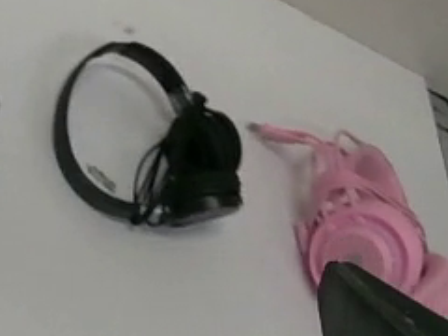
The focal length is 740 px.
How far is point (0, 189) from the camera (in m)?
0.544
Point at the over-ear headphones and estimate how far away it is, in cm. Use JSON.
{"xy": [359, 223], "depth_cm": 67.2}
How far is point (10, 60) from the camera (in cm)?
59.4
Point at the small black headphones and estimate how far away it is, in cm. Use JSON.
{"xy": [185, 185], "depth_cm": 59.0}
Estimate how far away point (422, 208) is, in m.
0.907
